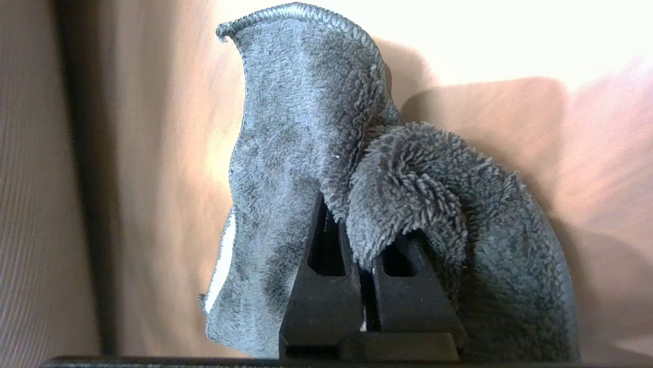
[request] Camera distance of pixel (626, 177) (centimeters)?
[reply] 9.3 cm
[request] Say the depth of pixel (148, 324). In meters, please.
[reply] 0.265 m
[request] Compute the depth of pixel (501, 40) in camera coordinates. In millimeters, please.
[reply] 100 mm
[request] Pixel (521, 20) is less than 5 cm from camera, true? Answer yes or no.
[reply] No
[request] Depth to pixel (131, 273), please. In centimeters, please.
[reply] 25.9 cm
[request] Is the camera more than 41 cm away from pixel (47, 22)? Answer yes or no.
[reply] No
